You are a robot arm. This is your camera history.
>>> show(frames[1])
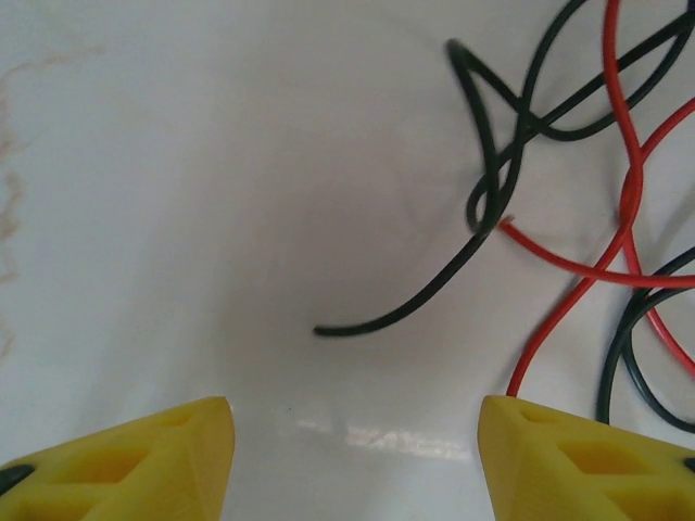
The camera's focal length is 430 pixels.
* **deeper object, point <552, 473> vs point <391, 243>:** point <391, 243>
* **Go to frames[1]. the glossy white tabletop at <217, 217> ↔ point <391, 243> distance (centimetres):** 5.3
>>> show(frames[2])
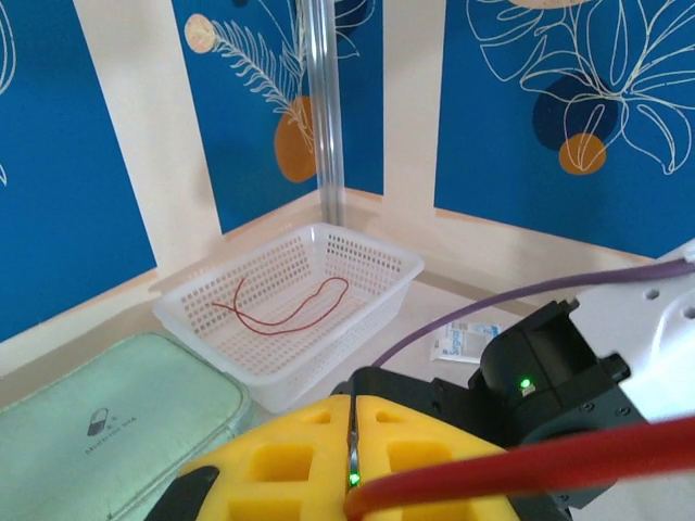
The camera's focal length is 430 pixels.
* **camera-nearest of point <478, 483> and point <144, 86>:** point <478, 483>
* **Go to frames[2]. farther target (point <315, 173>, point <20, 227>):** point <315, 173>
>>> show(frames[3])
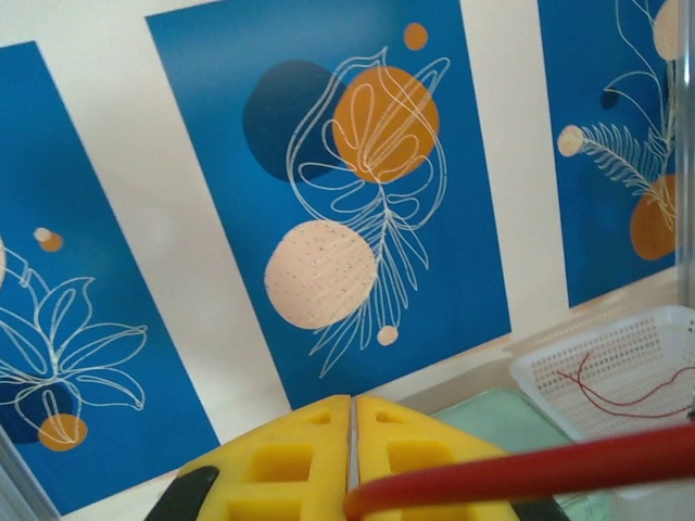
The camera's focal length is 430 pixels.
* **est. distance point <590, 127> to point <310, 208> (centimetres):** 49.0
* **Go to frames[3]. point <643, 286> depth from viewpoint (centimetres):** 83.4
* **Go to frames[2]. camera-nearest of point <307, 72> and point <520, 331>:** point <520, 331>
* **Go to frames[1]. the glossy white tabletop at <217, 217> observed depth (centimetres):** 12.8
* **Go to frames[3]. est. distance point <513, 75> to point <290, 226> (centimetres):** 40.9
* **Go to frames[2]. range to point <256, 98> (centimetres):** 71.3
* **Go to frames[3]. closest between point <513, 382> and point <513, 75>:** point <513, 75>
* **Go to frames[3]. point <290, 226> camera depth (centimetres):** 61.9
